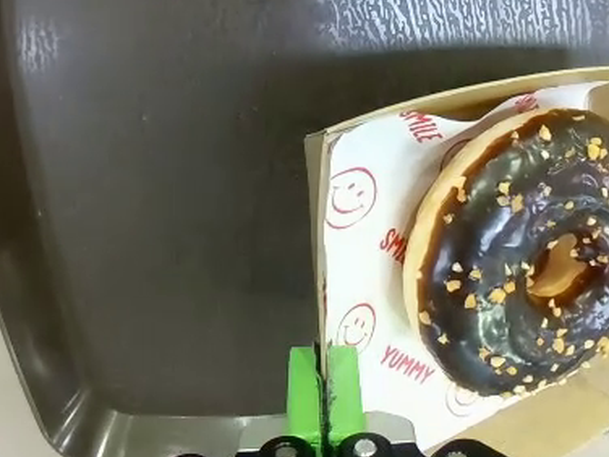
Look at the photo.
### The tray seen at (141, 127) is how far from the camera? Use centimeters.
21.8 centimeters

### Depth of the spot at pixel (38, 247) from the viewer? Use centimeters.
23.7 centimeters

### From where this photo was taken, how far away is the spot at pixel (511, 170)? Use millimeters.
144 millimeters

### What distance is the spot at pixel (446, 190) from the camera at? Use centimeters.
14.8 centimeters

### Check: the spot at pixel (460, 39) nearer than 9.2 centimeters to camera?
no

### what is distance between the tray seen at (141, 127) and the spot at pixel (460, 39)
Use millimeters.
125 millimeters

